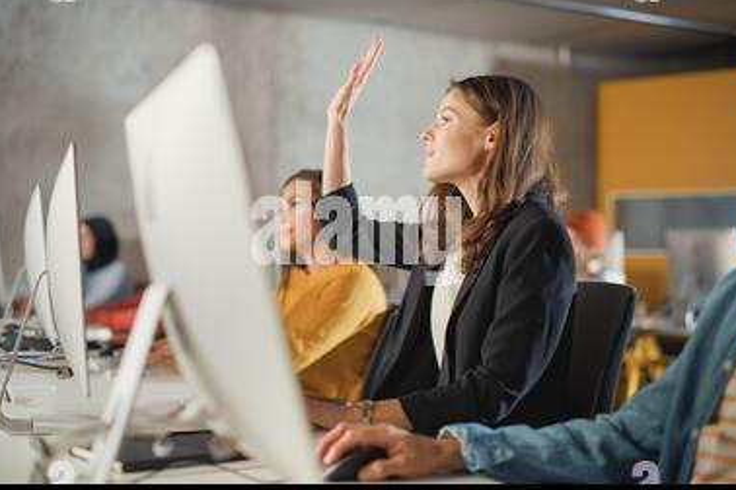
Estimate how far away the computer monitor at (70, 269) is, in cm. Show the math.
Opposite edges: (69, 145), (83, 396)
Physical size ≈ 37.1 cm
Apparent size = √((83 − 69)² + (396 − 145)²) = 251 px
Focal length ≈ 960 px
Depth = focal length × physical size / apparent size = 960 × 37.1 / 251 = 141.9 cm
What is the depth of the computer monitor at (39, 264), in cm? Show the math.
Opposite edges: (35, 187), (53, 344)
Physical size ≈ 29.7 cm
Apparent size = √((53 − 35)² + (344 − 187)²) = 158 px
Depth = focal length × physical size / apparent size = 960 × 29.7 / 158 = 180.5 cm
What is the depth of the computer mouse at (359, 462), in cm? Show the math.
Opposite edges: (330, 482), (376, 446)
Physical size ≈ 6.9 cm
Apparent size = √((376 − 330)² + (482 − 446)²) = 58 px
Depth = focal length × physical size / apparent size = 960 × 6.9 / 58 = 114.2 cm
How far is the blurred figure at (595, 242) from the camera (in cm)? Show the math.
Opposite edges: (595, 210), (595, 280)
Physical size ≈ 26.9 cm
Apparent size = 280 − 210 = 70 px
Depth = focal length × physical size / apparent size = 960 × 26.9 / 70 = 368.9 cm
